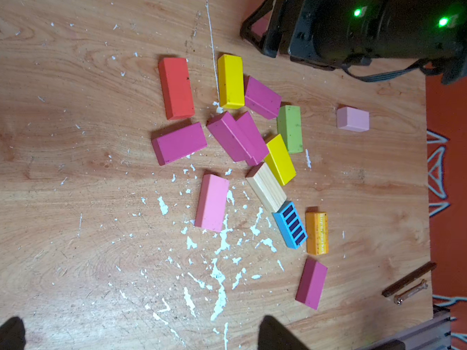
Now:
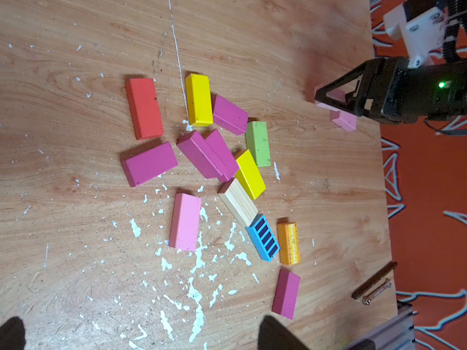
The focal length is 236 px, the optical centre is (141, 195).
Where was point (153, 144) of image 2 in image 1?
[183, 124]
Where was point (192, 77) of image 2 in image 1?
[225, 57]
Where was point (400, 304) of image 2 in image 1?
[437, 308]
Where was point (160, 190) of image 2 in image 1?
[188, 170]
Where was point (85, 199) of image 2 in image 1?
[117, 174]
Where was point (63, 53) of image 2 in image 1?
[100, 32]
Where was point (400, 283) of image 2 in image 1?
[438, 286]
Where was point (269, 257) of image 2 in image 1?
[295, 245]
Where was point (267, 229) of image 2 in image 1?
[295, 216]
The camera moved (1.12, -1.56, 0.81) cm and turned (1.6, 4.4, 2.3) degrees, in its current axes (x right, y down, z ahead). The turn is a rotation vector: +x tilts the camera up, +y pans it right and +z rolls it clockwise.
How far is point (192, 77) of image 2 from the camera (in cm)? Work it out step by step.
Match in image 1: (225, 57)
Lens distortion: small, but non-square pixels can throw off triangulation
Estimated depth ≈ 28.8 cm
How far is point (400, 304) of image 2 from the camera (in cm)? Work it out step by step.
Match in image 1: (437, 308)
Lens distortion: small, but non-square pixels can throw off triangulation
Estimated depth ≈ 56.2 cm
